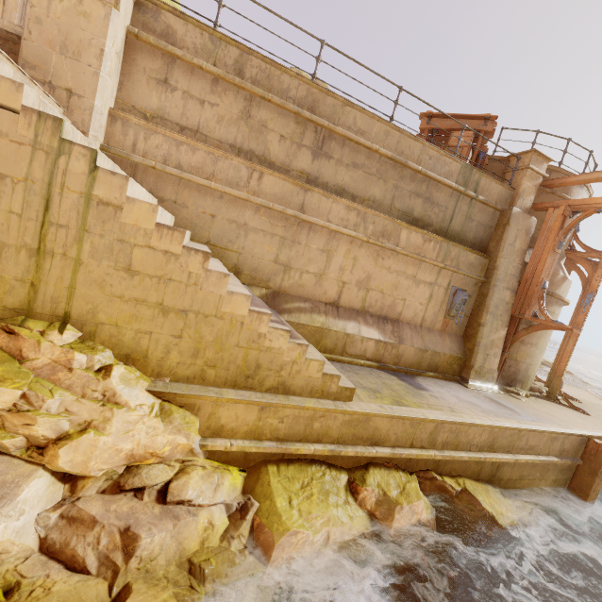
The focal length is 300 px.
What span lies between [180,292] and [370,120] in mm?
6186

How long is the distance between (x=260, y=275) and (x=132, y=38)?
4913 millimetres

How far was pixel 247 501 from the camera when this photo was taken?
4.05 metres

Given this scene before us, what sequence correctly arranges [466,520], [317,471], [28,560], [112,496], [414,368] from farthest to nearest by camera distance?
1. [414,368]
2. [466,520]
3. [317,471]
4. [112,496]
5. [28,560]

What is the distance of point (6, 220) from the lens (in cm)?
323

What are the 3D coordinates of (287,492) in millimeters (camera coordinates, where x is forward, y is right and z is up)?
(4301, -193, -2722)

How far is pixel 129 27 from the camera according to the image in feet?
17.5

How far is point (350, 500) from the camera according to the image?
15.7 ft

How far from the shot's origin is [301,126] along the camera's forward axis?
22.0 feet

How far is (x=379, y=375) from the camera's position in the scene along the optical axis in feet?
24.1

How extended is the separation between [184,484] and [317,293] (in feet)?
15.8

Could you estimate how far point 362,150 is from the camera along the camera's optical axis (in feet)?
23.8

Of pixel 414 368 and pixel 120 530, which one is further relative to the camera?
pixel 414 368

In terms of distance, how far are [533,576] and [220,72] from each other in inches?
450

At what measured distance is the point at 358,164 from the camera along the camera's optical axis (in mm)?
7293

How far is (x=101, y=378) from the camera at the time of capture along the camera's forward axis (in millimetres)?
3475

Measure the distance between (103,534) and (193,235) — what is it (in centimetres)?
494

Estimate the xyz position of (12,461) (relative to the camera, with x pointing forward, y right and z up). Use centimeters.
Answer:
(303, -289, -161)

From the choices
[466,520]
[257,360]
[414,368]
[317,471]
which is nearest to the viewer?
[257,360]

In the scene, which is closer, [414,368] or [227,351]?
[227,351]

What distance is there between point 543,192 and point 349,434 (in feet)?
32.1

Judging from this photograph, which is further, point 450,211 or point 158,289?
point 450,211

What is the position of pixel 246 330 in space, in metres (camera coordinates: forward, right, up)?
(4.31, -0.77, -0.42)
